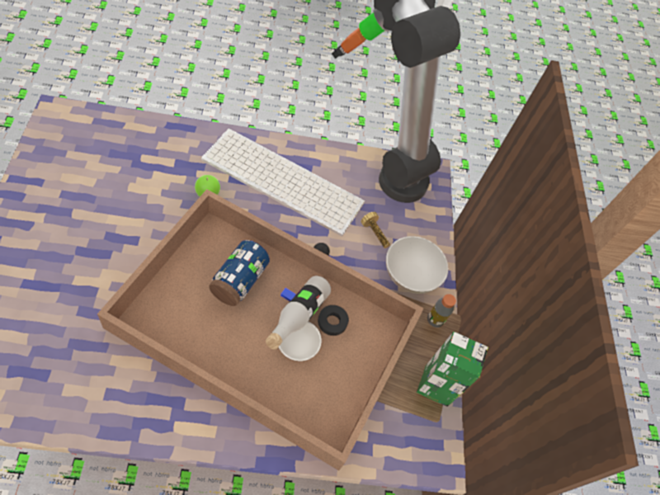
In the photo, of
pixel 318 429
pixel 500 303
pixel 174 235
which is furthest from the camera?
pixel 500 303

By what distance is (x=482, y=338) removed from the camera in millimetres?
1630

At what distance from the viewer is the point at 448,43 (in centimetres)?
132.4

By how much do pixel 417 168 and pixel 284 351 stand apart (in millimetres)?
586

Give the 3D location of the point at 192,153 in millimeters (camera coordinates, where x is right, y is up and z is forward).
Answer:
(-372, 253, 1614)

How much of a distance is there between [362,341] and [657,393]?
152.1 cm

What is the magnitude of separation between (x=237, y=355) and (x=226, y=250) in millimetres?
274

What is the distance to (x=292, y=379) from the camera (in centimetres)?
132.6

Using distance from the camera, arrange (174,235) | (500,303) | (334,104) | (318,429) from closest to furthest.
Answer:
1. (318,429)
2. (174,235)
3. (500,303)
4. (334,104)

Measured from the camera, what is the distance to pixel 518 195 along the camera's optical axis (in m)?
1.520

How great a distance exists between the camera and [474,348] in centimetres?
121.1

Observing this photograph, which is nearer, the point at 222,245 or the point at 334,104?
the point at 222,245

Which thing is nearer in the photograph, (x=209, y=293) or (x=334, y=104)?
(x=209, y=293)

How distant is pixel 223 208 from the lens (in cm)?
147.1

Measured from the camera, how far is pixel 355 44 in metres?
1.585

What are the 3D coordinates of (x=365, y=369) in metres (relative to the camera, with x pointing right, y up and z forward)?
(0.082, -0.278, 1.364)

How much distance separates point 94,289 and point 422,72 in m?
0.901

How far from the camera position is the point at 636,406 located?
2253mm

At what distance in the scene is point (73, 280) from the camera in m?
1.372

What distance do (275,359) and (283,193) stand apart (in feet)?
1.492

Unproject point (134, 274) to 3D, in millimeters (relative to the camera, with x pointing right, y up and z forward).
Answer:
(-434, -59, 1320)

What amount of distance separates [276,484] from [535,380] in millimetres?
996
